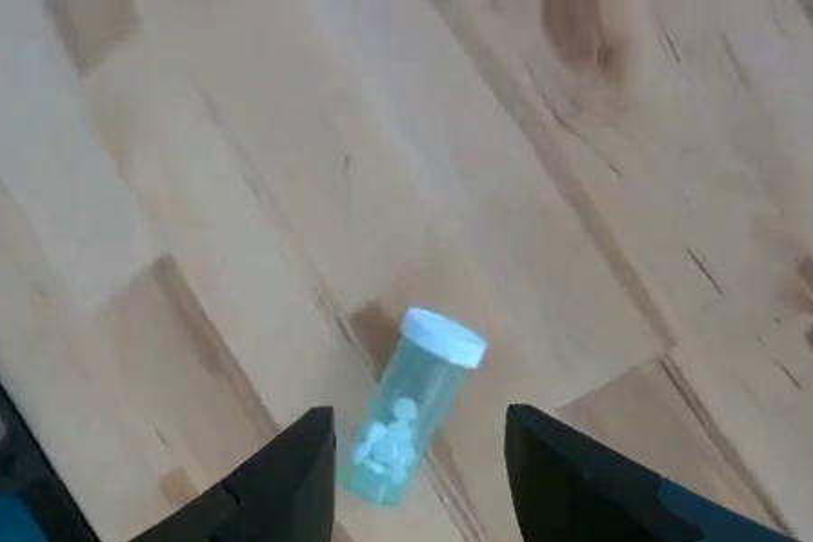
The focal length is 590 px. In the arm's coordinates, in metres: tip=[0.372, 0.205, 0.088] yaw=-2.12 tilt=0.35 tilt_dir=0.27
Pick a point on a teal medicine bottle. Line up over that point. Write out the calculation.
Teal medicine bottle: pixel (404, 404)
Going straight down, the gripper lands at: (472, 359)
Offset right in the picture ≈ -0.022 m
Offset up in the picture ≈ -0.017 m
Picture right, in the arm's axes = (cos(yaw), sin(yaw)) = (cos(-2.12), sin(-2.12)) = (-0.522, -0.853)
Picture up, in the arm's axes = (-sin(yaw), cos(yaw)) = (0.853, -0.522)
Move = offset right × picture right + offset up × picture up = -0.022 × (-0.522, -0.853) + (-0.017) × (0.853, -0.522) = (-0.003, 0.028) m
New position = tip + move = (0.372, 0.205) + (-0.003, 0.028) = (0.369, 0.233) m
Length of the move = √((-0.003)² + 0.028²) = 0.028 m
Already lined up (within 0.02 m)? 0.028 ≥ 0.02, so no
